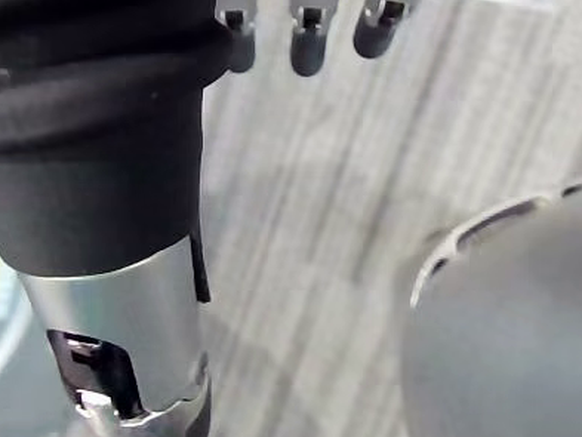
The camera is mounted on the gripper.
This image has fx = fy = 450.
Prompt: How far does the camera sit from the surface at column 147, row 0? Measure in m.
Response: approximately 0.046 m

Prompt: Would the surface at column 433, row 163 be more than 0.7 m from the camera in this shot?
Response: no

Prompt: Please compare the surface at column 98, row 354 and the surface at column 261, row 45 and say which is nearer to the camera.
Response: the surface at column 98, row 354

